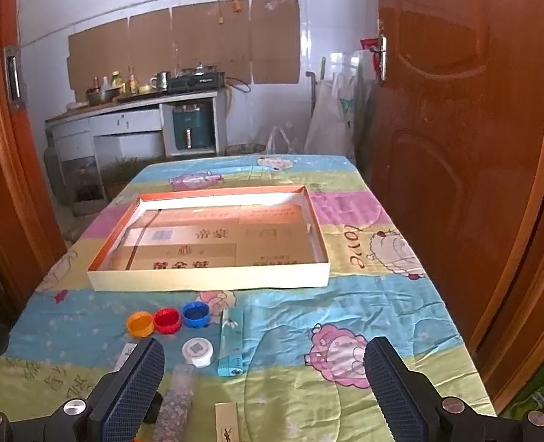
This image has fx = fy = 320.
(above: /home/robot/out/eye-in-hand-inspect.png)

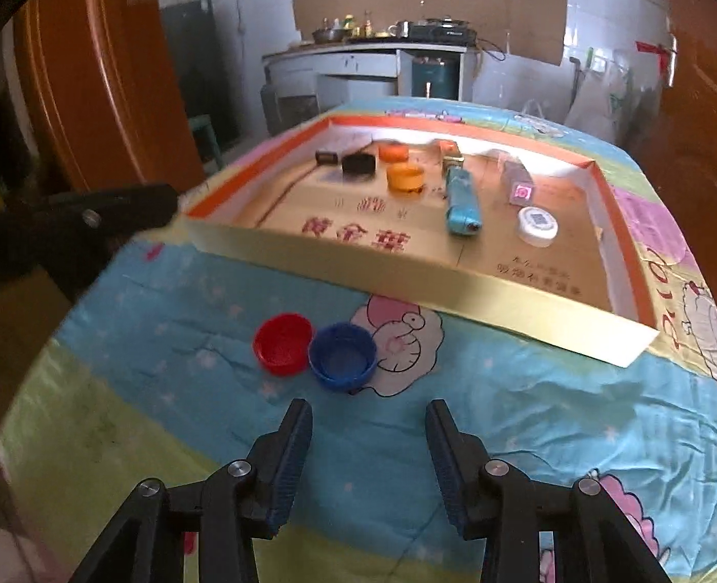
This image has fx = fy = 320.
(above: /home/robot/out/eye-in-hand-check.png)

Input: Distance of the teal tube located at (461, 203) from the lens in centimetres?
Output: 19.7 centimetres.
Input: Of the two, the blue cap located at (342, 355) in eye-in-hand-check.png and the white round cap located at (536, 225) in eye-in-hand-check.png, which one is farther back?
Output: The white round cap.
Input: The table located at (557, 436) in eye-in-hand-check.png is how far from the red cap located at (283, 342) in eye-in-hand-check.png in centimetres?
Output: 13.5 centimetres.
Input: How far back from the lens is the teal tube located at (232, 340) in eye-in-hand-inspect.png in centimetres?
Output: 28.4 centimetres.
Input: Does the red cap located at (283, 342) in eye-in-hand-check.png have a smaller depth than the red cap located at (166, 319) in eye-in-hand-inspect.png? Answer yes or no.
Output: Yes.
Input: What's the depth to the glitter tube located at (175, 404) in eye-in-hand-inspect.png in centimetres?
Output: 21.2 centimetres.
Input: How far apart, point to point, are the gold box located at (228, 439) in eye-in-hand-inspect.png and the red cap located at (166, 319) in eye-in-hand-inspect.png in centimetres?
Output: 15.7 centimetres.
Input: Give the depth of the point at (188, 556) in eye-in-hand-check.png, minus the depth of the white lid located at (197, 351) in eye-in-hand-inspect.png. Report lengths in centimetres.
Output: -18.6 centimetres.
